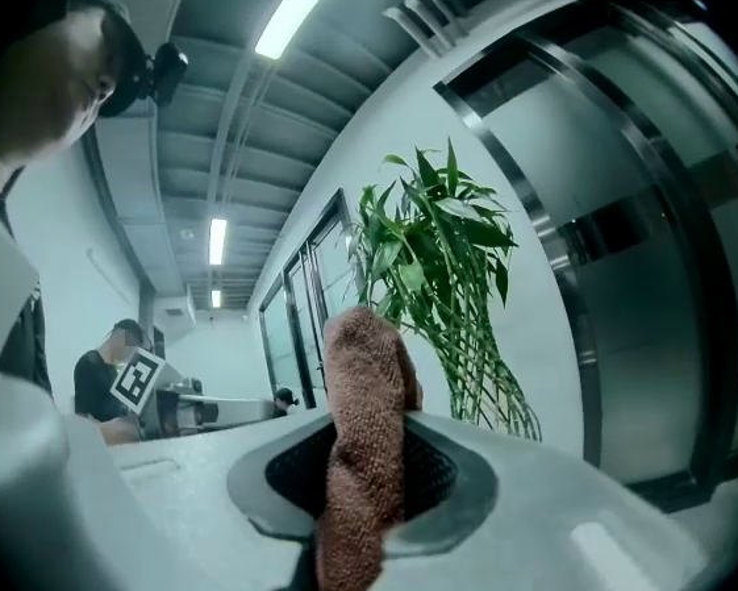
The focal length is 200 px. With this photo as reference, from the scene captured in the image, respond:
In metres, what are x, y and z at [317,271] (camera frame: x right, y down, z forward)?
(-0.584, -0.273, 2.221)

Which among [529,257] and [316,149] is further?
[316,149]

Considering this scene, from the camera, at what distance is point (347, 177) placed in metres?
1.679

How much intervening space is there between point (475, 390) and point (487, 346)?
13.1 centimetres

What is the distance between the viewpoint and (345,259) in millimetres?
1818

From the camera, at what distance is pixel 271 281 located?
3.436 m

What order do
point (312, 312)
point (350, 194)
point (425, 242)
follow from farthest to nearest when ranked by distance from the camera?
point (312, 312), point (350, 194), point (425, 242)

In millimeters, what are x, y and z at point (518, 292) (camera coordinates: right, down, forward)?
(660, -19, 758)

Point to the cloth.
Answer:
[362,417]

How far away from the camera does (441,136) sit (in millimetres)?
982

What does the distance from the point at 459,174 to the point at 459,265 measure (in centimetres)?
32.3

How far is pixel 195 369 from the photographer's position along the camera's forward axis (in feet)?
12.532

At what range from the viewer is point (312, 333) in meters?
2.361

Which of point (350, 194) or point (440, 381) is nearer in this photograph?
point (440, 381)

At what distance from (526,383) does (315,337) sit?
1.993m

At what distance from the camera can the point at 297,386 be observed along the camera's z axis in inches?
111.24

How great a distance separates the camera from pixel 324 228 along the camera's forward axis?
6.822 ft

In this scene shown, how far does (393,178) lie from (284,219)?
7.391 ft
